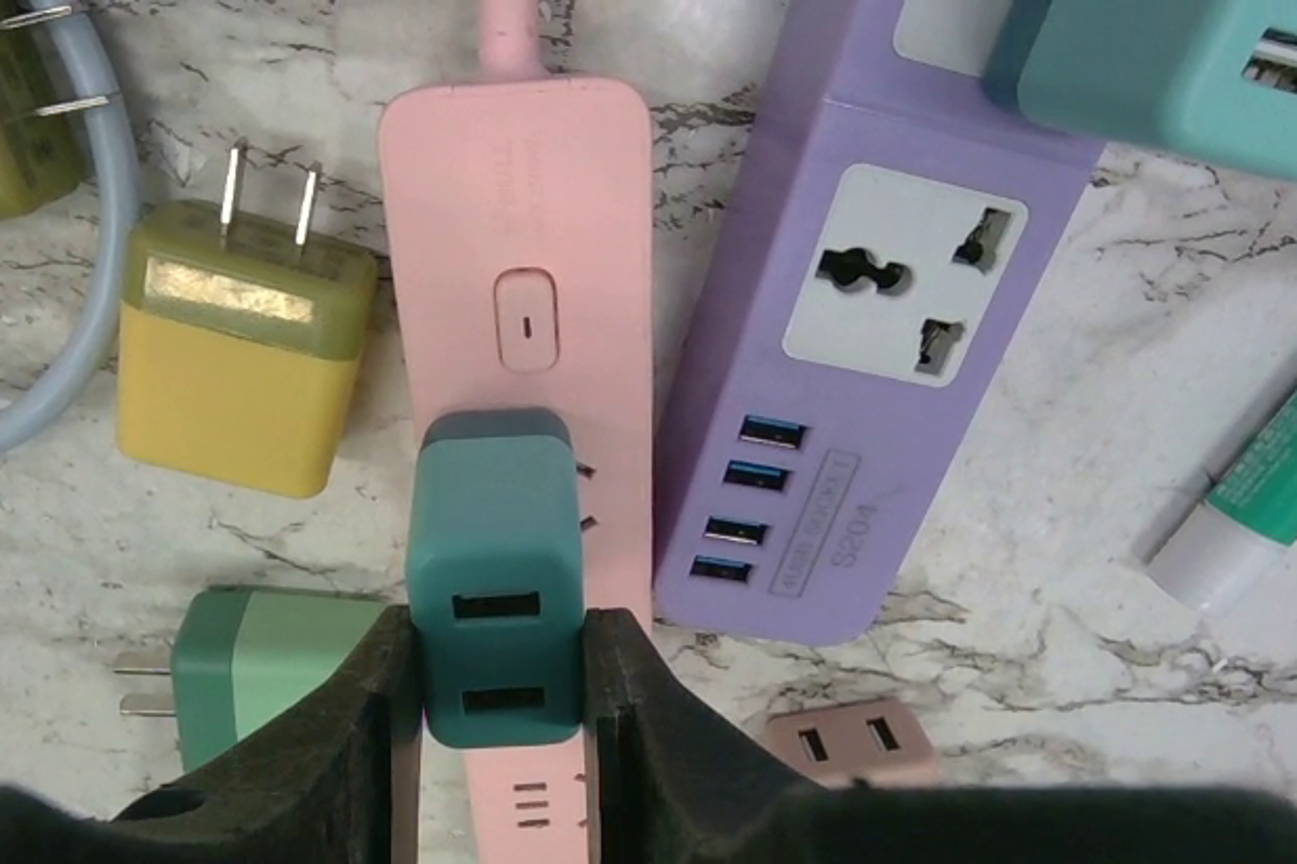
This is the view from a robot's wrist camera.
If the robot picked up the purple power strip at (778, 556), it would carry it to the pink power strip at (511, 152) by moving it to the left in the frame.
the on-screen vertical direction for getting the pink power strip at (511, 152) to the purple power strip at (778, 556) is down
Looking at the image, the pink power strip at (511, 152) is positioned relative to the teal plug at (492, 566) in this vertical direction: up.
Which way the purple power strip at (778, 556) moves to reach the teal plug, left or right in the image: left.
